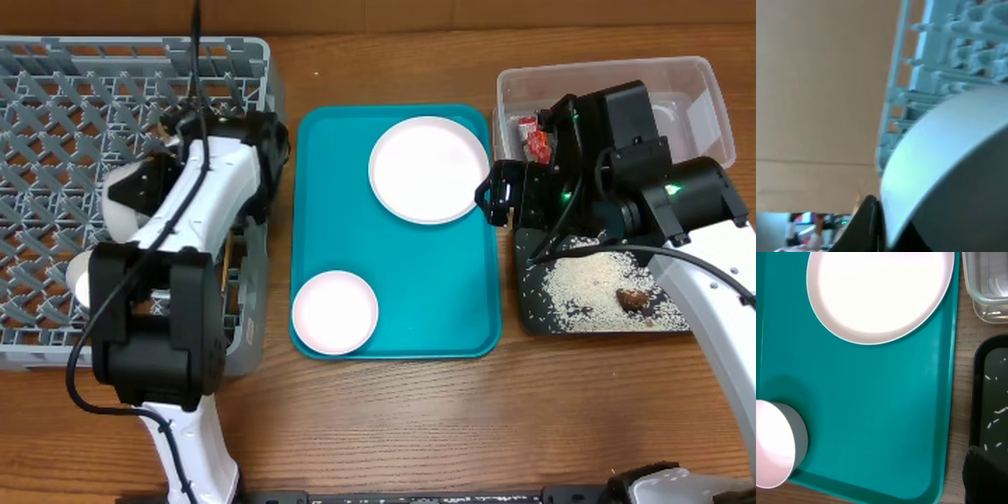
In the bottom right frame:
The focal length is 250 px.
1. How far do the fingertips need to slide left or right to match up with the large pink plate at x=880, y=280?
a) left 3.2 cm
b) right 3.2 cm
b
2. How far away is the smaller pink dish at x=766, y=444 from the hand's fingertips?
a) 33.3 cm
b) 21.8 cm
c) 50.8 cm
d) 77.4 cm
a
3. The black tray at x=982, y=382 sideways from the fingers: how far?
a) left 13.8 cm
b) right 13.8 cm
b
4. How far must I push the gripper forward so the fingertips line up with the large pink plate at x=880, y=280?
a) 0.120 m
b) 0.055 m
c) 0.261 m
c
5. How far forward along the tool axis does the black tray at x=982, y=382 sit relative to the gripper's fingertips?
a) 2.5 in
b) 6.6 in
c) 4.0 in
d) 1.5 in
b
